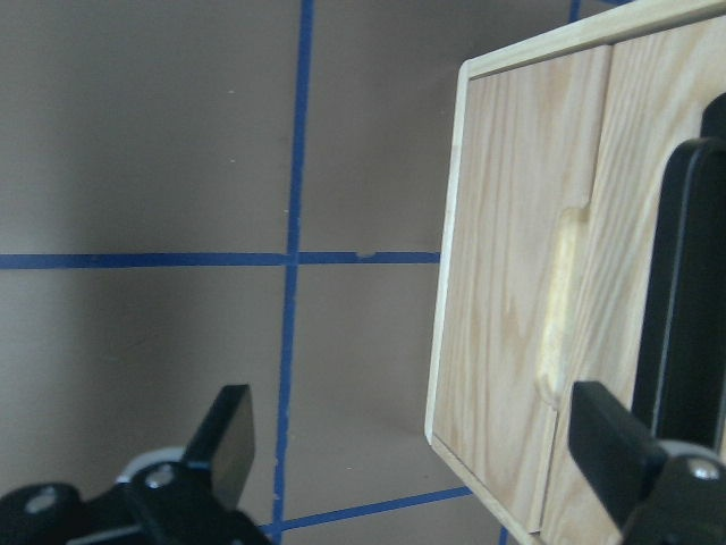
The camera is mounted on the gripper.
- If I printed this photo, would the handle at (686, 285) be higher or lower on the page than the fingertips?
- The handle at (686, 285) is higher in the photo.
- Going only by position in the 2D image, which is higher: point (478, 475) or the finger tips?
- The finger tips are higher in the 2D image.
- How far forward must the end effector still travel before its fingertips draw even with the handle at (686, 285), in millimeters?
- The handle at (686, 285) is 63 mm ahead.
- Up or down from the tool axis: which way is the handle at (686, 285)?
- You'd move up.
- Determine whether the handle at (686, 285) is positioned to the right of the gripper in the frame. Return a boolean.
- True
